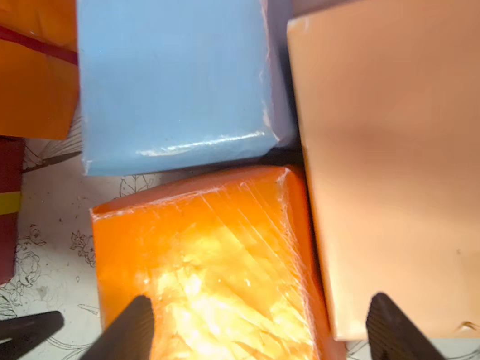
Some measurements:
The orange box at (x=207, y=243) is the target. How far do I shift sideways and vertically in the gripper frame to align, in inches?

left: 1.1, then down: 1.4

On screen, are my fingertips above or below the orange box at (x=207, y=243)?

below

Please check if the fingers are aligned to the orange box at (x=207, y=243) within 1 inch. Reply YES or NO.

NO

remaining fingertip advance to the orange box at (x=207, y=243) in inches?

2.5

